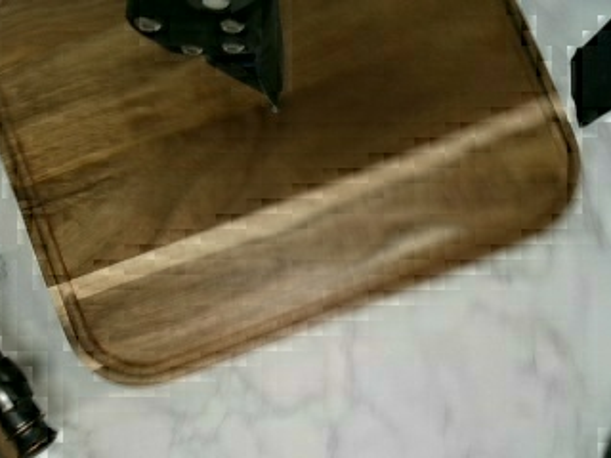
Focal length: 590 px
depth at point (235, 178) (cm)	42
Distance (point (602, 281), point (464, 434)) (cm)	16
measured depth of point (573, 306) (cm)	45
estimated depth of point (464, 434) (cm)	43
